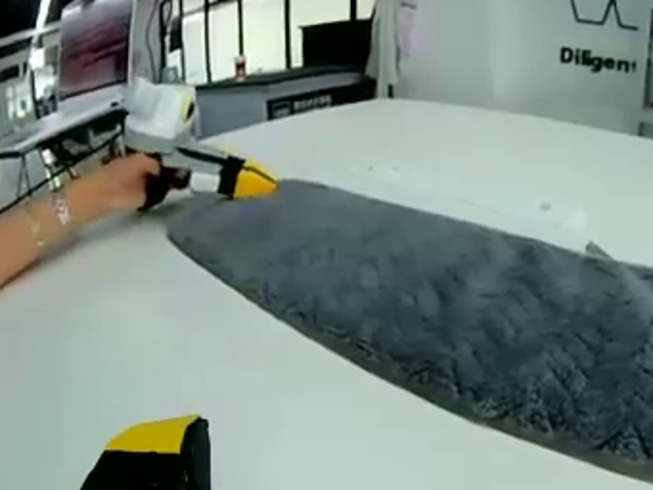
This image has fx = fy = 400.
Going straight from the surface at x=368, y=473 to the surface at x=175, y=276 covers 233 mm.
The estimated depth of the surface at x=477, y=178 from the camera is 466 mm.
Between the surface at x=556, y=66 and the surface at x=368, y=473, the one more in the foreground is the surface at x=368, y=473.
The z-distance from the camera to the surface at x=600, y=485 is 120 mm.
